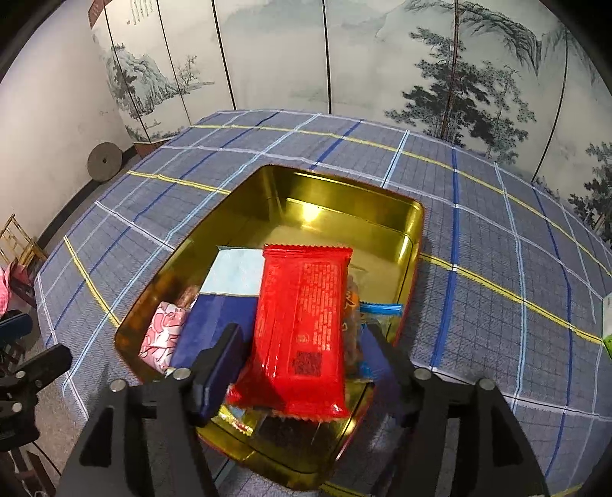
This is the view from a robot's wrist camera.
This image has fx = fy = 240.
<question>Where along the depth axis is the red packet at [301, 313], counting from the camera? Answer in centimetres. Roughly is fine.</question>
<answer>Somewhere near 13 cm.</answer>
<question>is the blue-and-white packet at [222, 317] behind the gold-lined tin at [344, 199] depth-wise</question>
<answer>No</answer>
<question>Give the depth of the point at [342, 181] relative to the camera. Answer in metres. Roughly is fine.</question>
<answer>It's about 0.22 m away.</answer>
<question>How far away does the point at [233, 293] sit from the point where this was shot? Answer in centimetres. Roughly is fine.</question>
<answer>Looks like 15 cm.</answer>
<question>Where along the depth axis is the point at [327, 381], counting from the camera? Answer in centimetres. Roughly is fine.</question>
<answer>It's roughly 10 cm from the lens.</answer>
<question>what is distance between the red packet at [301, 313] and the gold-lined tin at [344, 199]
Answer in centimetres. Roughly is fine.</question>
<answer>Around 15 cm.</answer>
